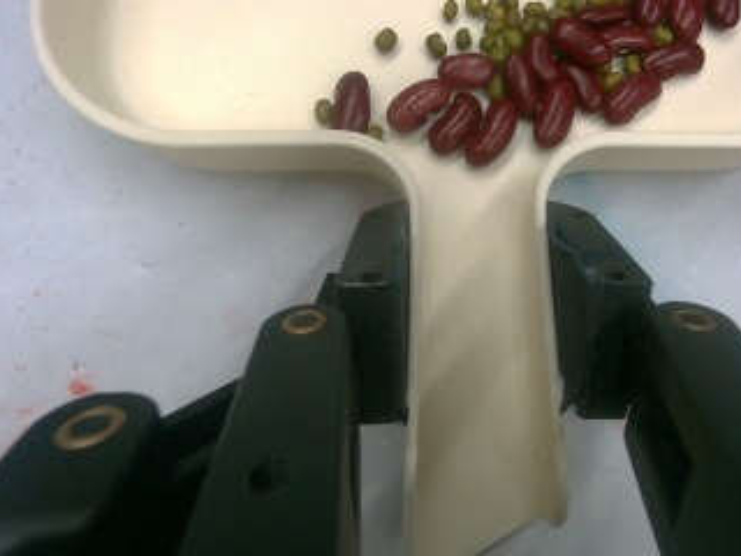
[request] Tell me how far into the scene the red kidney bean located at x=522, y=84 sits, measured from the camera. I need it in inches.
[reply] 4.4
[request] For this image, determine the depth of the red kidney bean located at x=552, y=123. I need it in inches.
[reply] 4.4
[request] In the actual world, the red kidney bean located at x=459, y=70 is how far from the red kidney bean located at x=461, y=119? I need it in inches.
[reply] 0.5
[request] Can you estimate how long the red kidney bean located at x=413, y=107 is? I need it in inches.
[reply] 0.6
